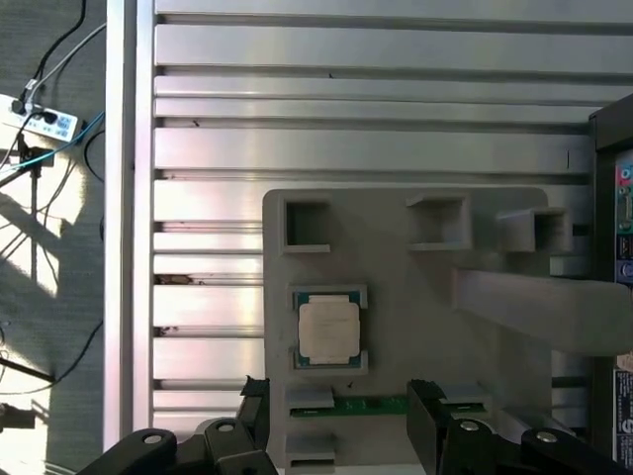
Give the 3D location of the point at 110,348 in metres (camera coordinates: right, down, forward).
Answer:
(-0.154, 0.079, 0.292)

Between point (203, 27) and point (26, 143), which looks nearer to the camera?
point (203, 27)

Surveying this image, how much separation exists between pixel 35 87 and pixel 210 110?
1126mm

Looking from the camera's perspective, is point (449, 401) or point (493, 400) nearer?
point (449, 401)

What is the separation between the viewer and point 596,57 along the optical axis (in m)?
0.305

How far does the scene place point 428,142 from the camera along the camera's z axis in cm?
30.2

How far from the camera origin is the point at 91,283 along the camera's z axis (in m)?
1.105

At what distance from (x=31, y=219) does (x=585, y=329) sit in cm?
131.8

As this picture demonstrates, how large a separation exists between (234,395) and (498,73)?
1.056 ft

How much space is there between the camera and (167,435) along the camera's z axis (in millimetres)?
102

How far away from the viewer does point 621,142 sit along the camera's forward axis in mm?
267

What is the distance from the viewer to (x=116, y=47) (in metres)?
0.294

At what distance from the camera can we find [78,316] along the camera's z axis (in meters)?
1.104

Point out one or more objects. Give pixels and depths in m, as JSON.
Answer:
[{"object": "long green memory stick", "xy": [371, 404], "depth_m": 0.283}]

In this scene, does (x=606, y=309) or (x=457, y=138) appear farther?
(x=457, y=138)

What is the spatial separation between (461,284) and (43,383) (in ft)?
4.135

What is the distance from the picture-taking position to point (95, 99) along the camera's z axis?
1.109 m

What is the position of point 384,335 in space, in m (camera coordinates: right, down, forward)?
(0.052, 0.069, 0.293)
